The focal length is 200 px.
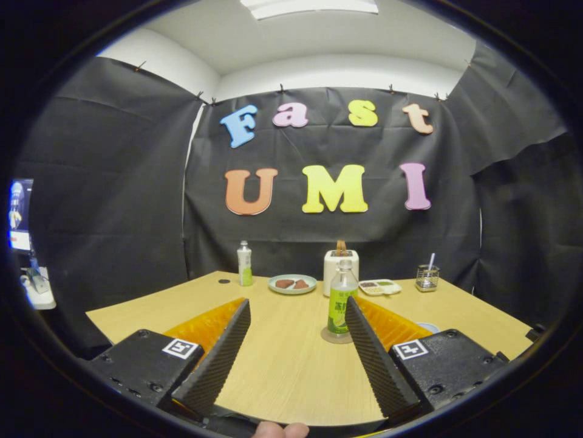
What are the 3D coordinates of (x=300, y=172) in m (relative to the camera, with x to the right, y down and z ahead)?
(0.044, -0.281, 1.006)

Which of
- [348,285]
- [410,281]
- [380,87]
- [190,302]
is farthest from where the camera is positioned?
[380,87]

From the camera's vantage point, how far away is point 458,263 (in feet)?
2.538

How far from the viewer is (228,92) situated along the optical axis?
1161 millimetres

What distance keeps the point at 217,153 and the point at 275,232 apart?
2.136 ft

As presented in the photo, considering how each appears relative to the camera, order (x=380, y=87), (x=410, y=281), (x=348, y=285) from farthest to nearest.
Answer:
(x=380, y=87) > (x=410, y=281) > (x=348, y=285)

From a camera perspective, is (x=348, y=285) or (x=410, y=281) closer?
(x=348, y=285)

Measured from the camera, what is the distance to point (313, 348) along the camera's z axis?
312 millimetres

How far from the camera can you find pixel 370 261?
35.53 inches

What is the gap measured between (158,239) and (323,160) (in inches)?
38.28

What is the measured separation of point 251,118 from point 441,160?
1.199 m

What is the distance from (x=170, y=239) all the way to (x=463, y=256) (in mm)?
1625

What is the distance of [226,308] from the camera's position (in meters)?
0.123

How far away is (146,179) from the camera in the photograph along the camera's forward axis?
0.743 metres

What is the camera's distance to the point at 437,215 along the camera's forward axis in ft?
2.769

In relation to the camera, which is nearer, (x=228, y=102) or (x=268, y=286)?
(x=268, y=286)

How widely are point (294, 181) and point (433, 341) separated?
99.9cm

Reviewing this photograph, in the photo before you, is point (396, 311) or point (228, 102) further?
point (228, 102)

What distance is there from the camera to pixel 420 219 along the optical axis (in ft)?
2.840

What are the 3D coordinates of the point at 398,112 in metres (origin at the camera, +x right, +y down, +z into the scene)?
(0.652, -0.771, 0.899)

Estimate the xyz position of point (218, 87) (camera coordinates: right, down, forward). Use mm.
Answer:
(-639, -1286, 1195)

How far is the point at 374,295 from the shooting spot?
23.64 inches

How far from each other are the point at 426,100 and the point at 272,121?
110.5cm
